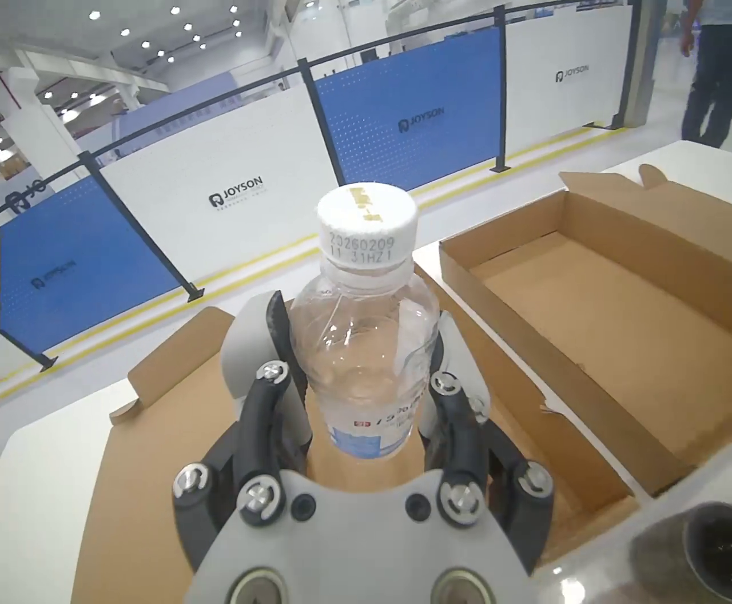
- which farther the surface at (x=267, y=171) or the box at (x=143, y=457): the surface at (x=267, y=171)
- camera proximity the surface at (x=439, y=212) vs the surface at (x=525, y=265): the surface at (x=525, y=265)
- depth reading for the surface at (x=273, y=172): 1.98 meters
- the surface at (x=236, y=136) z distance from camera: 1.77 meters
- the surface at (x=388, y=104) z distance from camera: 1.92 meters
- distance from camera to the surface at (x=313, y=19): 2.18 meters
